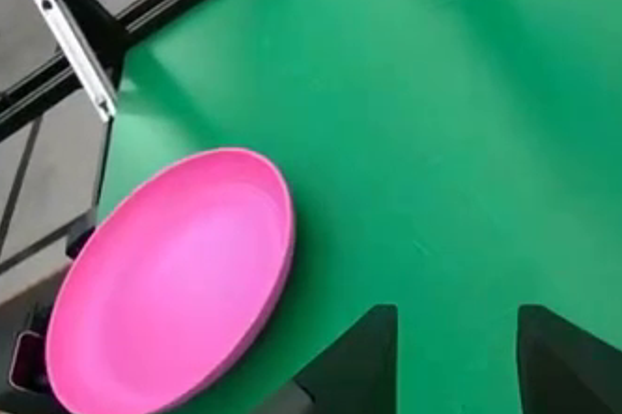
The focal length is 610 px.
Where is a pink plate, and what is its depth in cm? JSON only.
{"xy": [170, 289], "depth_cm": 41.1}
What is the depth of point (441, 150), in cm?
37.3
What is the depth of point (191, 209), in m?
0.443
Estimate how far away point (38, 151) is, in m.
2.682
